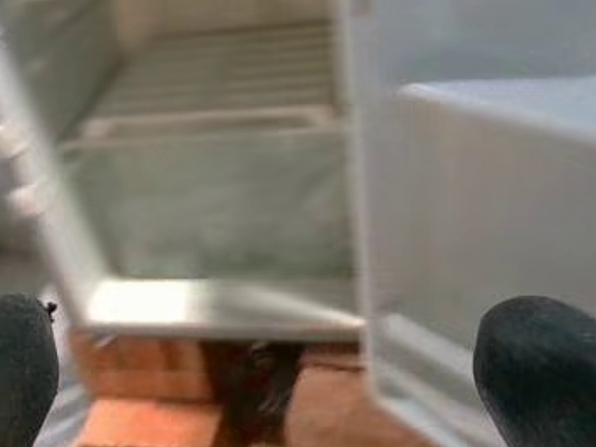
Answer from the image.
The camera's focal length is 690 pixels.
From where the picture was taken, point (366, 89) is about 20 in away.
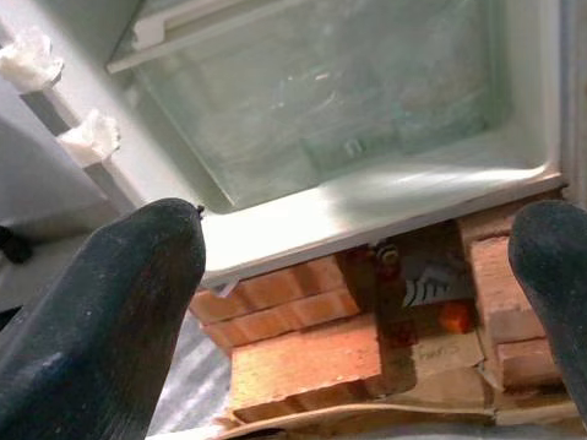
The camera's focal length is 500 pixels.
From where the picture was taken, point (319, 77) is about 20 in away.
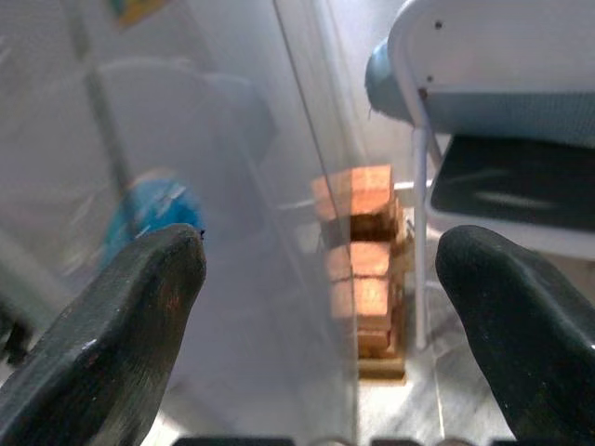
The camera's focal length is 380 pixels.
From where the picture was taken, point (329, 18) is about 34 in away.
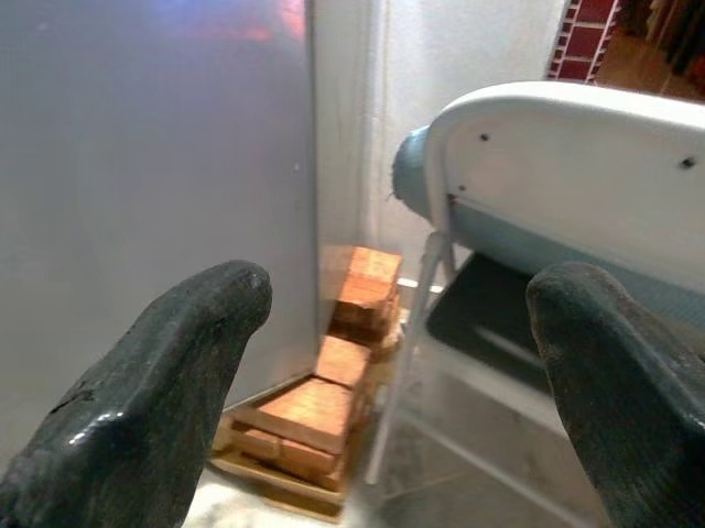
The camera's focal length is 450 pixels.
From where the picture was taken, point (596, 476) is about 3 in away.
